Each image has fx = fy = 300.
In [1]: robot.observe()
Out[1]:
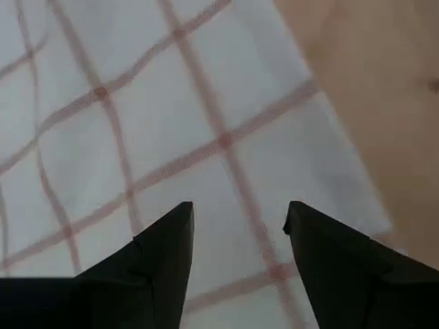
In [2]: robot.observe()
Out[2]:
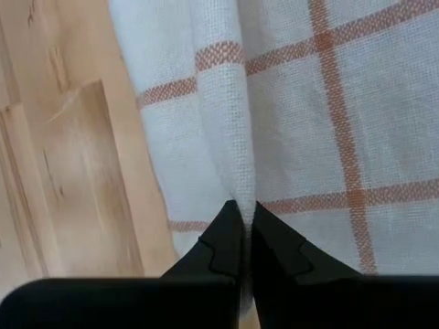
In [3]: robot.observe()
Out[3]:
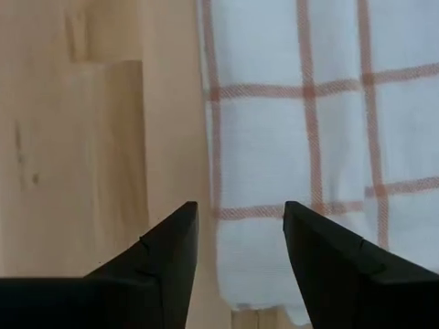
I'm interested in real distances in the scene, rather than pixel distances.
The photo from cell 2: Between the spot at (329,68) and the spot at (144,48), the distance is 0.09 metres.
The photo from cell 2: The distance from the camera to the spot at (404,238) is 0.12 metres.
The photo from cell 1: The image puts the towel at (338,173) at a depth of 0.13 metres.
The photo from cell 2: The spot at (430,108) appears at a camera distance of 0.11 metres.
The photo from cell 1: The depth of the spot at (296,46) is 0.14 metres.
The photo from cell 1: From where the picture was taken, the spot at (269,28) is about 0.15 metres away.
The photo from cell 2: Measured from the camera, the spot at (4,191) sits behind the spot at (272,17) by 0.13 metres.
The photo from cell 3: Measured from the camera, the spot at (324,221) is 0.09 metres away.
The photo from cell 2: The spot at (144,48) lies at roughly 0.15 metres from the camera.
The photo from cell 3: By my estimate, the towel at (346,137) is 0.17 metres from the camera.
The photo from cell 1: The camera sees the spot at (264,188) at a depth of 0.14 metres.
